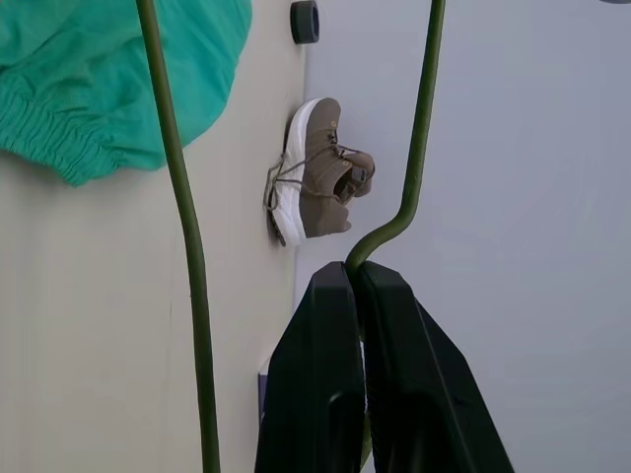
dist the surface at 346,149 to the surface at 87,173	42.7 centimetres
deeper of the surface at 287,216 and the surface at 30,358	the surface at 287,216
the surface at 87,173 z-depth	20.5 centimetres
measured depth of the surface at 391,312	7.1 centimetres
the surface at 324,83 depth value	68.9 centimetres
